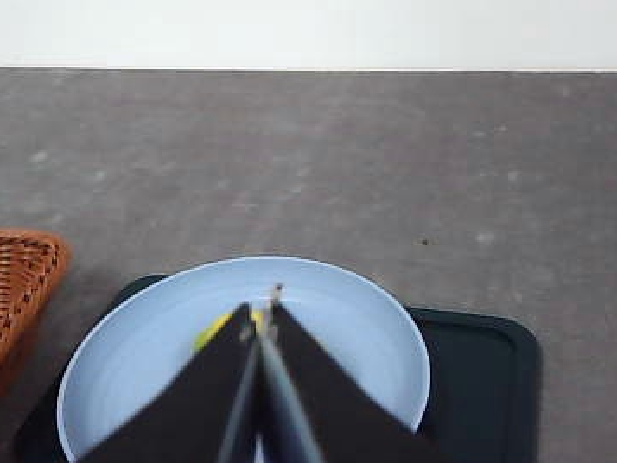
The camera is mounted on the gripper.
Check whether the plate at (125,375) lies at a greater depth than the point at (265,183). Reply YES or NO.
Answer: NO.
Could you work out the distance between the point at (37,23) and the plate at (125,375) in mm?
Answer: Approximately 542 millimeters.
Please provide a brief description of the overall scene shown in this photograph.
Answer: A light blue round plate rests on a dark tray, which sits on a grey surface. A dark gripper extends over the plate towards a small yellow object, and part of a brown woven basket is visible at the left edge.
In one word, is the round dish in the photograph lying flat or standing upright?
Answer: Flat
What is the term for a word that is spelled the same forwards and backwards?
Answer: Such a word is called a palindrome.
